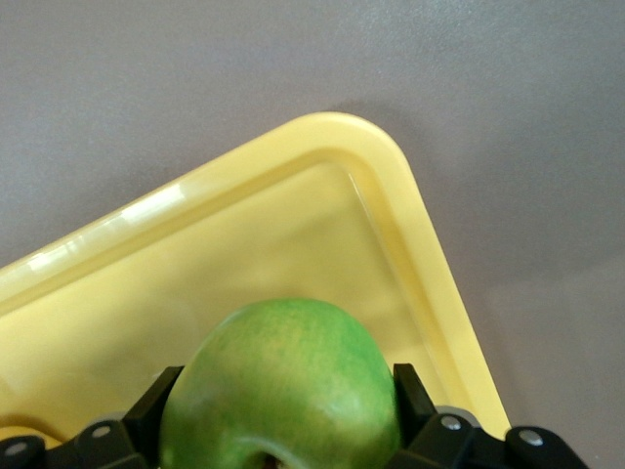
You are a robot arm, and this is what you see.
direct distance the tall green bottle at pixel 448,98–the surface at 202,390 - not visible
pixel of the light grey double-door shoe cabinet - not in the image
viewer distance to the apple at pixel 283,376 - 0.110m
